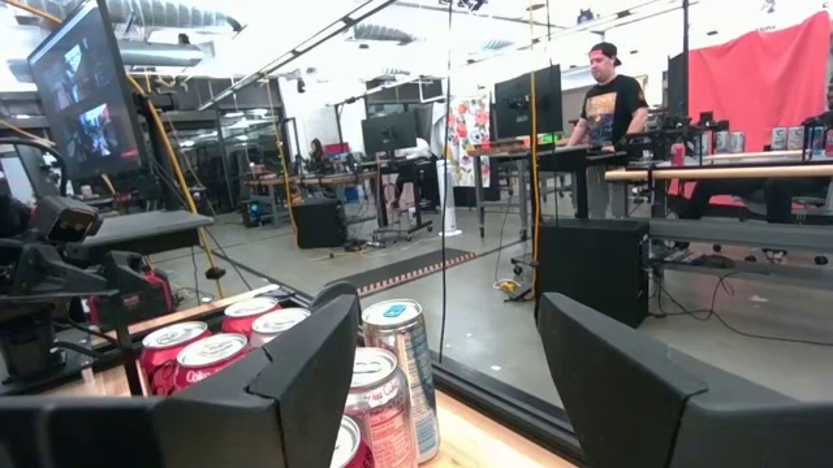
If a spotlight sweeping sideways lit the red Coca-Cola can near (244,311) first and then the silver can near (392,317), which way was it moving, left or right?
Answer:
Right.
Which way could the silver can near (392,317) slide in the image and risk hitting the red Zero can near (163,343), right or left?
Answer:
Left.
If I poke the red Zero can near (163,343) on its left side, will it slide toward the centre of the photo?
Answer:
Yes.
